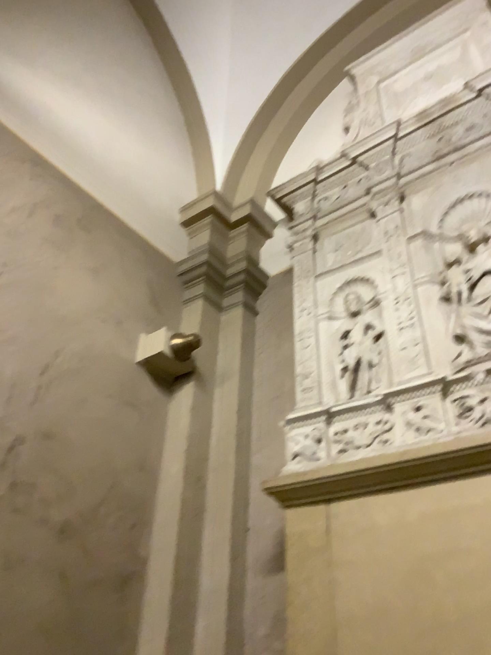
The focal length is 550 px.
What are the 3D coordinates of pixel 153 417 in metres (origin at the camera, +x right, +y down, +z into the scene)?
(-0.53, 0.52, 3.12)

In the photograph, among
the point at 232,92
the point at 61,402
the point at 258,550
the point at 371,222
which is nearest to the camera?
the point at 61,402

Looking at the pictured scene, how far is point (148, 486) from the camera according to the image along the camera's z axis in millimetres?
2906

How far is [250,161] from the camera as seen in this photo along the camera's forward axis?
4371 millimetres

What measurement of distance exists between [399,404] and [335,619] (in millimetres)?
921

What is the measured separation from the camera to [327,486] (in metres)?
2.40

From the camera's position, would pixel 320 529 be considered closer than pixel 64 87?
Yes

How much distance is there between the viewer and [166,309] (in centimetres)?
351

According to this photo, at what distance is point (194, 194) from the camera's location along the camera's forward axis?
4.23 m

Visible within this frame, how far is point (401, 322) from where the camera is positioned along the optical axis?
274 cm

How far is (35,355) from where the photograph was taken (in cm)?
260

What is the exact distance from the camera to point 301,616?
225cm

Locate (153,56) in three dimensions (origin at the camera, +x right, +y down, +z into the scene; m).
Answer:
(-0.75, -2.18, 4.45)

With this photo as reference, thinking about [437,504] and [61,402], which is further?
[61,402]

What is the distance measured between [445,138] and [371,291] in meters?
1.05

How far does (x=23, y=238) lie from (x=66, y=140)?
0.83 metres

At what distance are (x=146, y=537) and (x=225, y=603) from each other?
50 centimetres

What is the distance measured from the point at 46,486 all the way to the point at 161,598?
0.77 meters

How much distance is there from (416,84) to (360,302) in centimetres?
162

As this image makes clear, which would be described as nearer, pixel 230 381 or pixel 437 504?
pixel 437 504

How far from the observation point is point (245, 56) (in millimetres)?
4363

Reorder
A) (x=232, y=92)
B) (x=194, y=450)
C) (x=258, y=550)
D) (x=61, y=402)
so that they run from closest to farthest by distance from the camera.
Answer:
(x=61, y=402) → (x=258, y=550) → (x=194, y=450) → (x=232, y=92)

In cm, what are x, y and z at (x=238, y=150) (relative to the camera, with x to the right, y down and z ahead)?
(-7, -138, 434)
